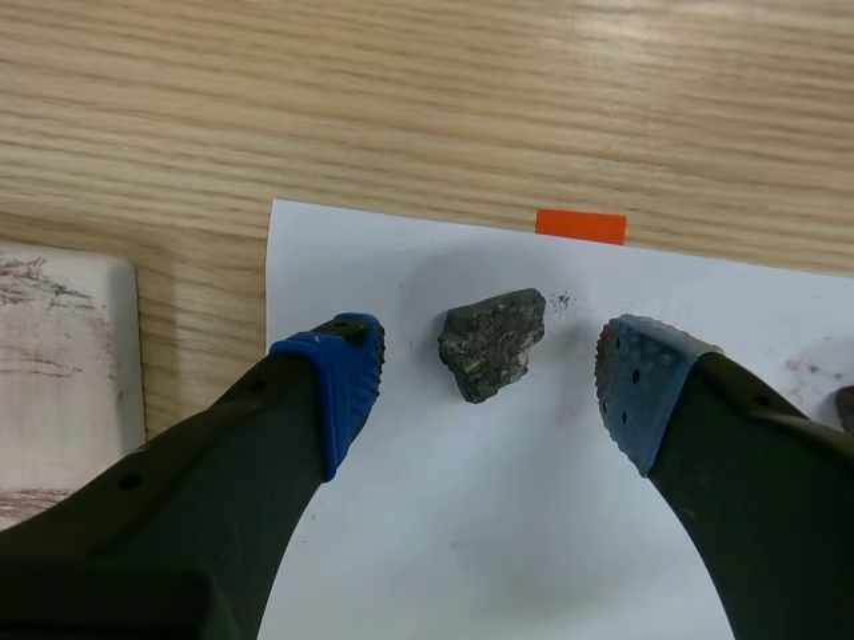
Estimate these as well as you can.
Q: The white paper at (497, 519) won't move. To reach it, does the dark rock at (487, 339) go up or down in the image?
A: Down
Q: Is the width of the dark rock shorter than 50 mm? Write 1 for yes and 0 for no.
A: 1
